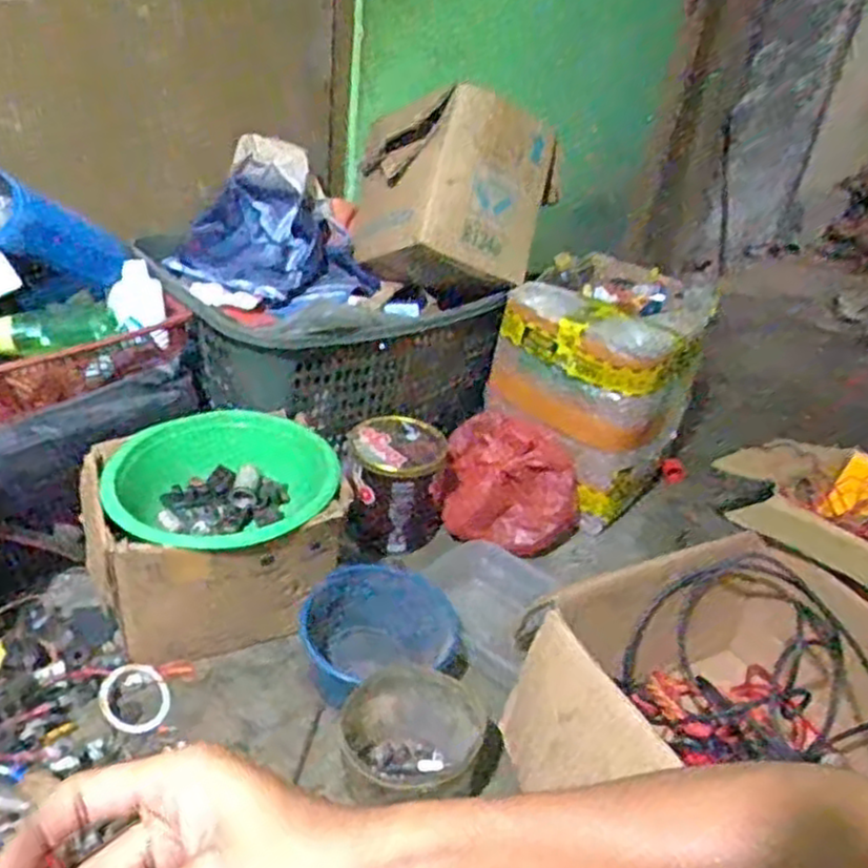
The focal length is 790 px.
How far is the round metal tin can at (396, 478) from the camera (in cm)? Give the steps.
Edge pixels: (395, 415), (395, 556)
Real size ≈ 21.7 cm
Apparent size = 556 - 415 = 141 px
Distance = focal length · real size / apparent size = 790 · 21.7 / 141 = 121.6 cm
